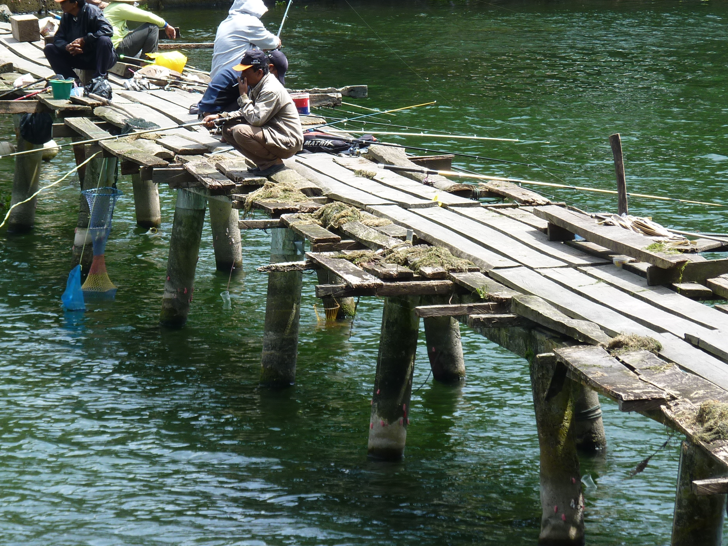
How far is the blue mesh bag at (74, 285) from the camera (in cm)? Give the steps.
Edge pixels: (76, 265), (82, 311)
Actual span ≈ 32.6 cm
Span in pixels = √((82 - 76)² + (311 - 265)²) = 46 px
Focal length ≈ 5890 px
Distance = focal length · actual span / span in pixels = 5890 · 32.6 / 46 = 4174.2 cm
